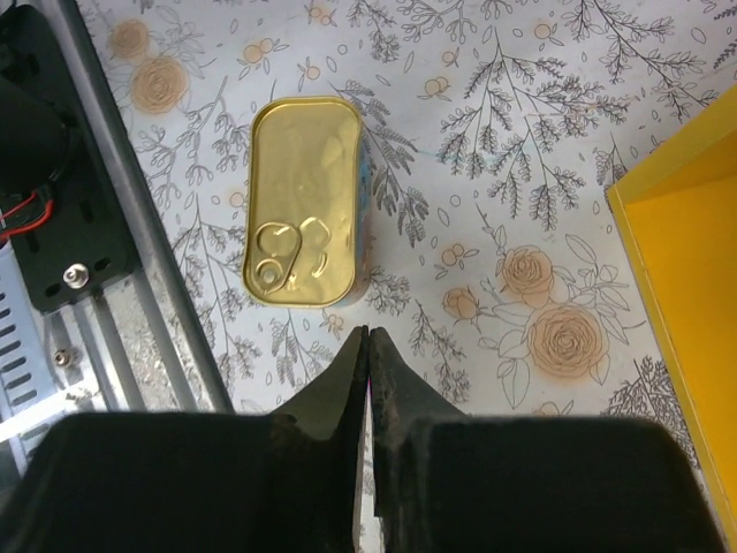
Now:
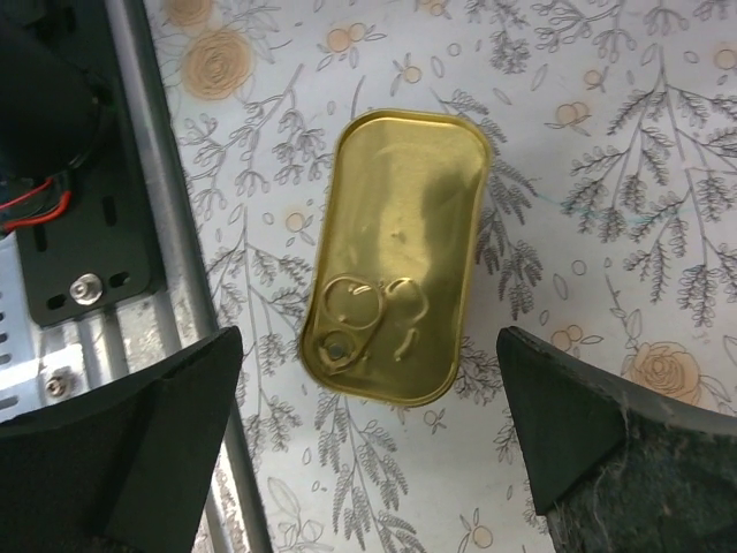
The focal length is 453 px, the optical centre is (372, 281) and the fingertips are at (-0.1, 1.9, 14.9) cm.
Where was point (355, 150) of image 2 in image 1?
[265, 132]
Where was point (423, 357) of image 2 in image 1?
[331, 271]
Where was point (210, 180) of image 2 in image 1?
[165, 177]
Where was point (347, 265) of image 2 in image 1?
[270, 215]
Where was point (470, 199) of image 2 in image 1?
[351, 154]
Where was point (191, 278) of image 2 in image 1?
[160, 255]
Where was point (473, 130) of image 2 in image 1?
[348, 104]
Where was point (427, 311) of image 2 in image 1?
[330, 238]
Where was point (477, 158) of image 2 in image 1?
[353, 124]
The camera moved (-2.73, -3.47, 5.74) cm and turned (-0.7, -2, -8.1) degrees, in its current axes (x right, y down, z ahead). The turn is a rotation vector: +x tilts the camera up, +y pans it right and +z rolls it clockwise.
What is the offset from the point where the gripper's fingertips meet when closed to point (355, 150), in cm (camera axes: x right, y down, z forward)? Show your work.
Same point in image 1: (265, 132)
Lens distortion: small
Corrected for the turn = (265, 132) rotated by (0.7, 2, 8.1) degrees = (303, 114)
Shift in x = 303 - 355 = -52 px
Pixels from centre = 303 - 372 = -69 px
Depth = (focal length · move right - pixels from centre · move ahead) / shift = (453 · (-2.73) - (-69) · 5.74) / (-52) = (-1236.69 - (-396.06)) / (-52) = -840.63 / (-52) = 16.2 cm
Right of the camera = (x - centre x) · depth / focal length = (355 - 372) · 16.2 / 453 = -0.6 cm
Down from the camera = (y - centre y) · depth / focal length = (150 - 281) · 16.2 / 453 = -4.7 cm
From the fingertips = (right, down, depth) - fingertips = (-0.6, -4.7, 16.2) - (-0.1, 1.9, 14.9) = (-0.5, -6.6, 1.3) cm
Is that point where the fingertips would close? no
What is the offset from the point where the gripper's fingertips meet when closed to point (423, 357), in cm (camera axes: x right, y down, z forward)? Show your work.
Same point in image 1: (331, 271)
Lens distortion: small
Corrected for the turn = (331, 271) rotated by (0.7, 2, 8.1) degrees = (349, 261)
Shift in y = 261 - 357 = -96 px
Pixels from centre = 261 - 281 = -20 px
Depth = (focal length · move down - pixels from centre · move ahead) / shift = (453 · (-3.47) - (-20) · 5.74) / (-96) = (-1571.91 - (-114.8)) / (-96) = -1457.11 / (-96) = 15.2 cm
Right of the camera = (x - centre x) · depth / focal length = (423 - 372) · 15.2 / 453 = 1.7 cm
Down from the camera = (y - centre y) · depth / focal length = (357 - 281) · 15.2 / 453 = 2.6 cm
From the fingertips = (right, down, depth) - fingertips = (1.7, 2.6, 15.2) - (-0.1, 1.9, 14.9) = (1.8, 0.7, 0.3) cm
Is that point where the fingertips would close? yes
